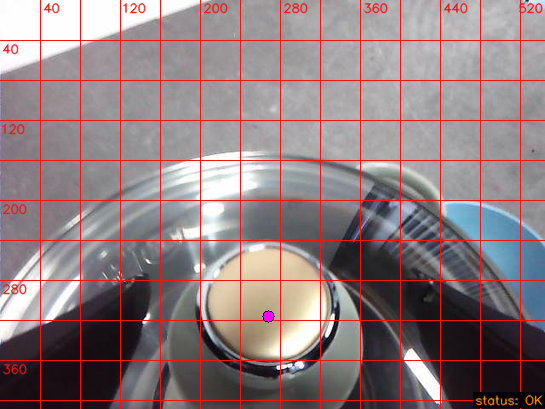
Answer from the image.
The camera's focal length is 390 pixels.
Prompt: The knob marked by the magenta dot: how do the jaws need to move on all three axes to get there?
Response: 0.1 inches to the left, then 0.1 inches down, then 0.6 inches back

